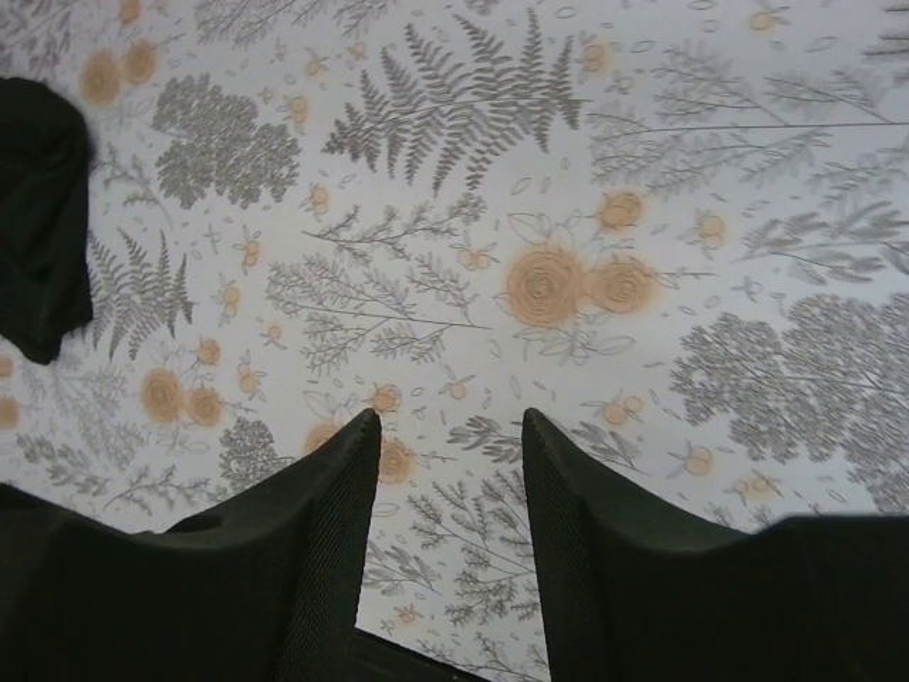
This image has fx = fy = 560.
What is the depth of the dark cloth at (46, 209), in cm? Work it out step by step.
Actual span ≈ 20.9 cm
Edge pixels: (46, 87), (46, 363)
Apparent span = 363 - 87 = 276 px
Distance = focal length · actual span / apparent span = 560 · 20.9 / 276 = 42.4 cm
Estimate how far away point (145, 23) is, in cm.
39.0
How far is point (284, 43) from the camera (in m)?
0.35
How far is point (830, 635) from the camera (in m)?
0.03
